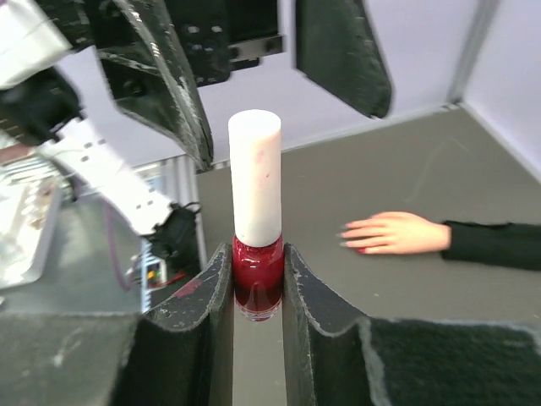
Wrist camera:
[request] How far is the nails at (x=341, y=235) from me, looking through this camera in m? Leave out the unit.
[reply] 0.659
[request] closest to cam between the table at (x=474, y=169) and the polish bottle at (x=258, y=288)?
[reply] polish bottle
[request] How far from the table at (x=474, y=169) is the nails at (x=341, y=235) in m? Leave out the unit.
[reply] 0.345
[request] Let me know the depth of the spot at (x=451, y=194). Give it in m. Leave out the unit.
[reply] 0.689
